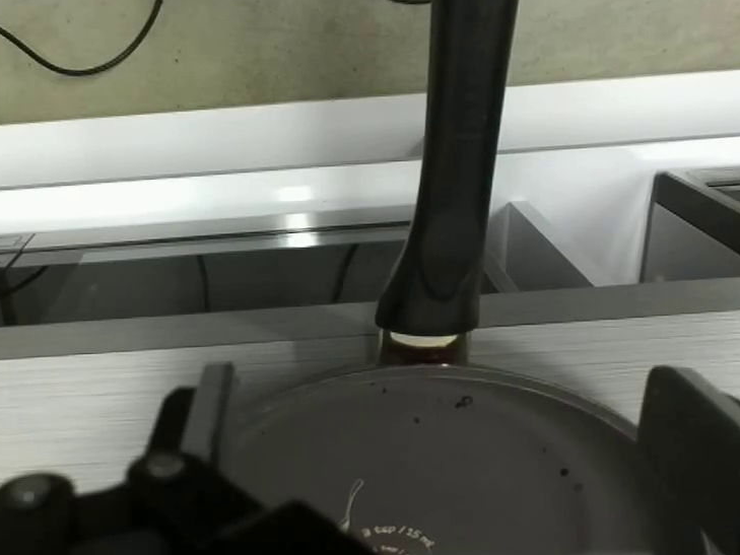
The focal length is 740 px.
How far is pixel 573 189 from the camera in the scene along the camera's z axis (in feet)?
2.587

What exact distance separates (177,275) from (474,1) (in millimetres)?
450

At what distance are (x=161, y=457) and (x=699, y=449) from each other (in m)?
0.099

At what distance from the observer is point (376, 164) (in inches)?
30.09

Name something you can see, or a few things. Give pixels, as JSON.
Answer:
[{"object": "pan", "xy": [486, 489]}]

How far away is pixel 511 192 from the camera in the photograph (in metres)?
0.784

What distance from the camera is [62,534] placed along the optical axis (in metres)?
0.094

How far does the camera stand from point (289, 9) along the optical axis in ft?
3.815

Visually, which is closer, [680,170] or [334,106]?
[680,170]

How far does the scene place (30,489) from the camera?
10.0 centimetres

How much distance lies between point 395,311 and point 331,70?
953 mm

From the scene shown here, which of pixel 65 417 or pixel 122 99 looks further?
pixel 122 99

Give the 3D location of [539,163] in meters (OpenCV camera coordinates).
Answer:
(0.168, -0.114, 0.776)

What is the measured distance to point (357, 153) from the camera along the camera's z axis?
115.0cm

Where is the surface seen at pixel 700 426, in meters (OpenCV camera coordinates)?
(0.061, 0.028, 0.144)

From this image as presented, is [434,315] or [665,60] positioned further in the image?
[665,60]

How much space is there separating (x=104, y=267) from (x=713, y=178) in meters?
0.574

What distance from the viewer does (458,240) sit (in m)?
0.291
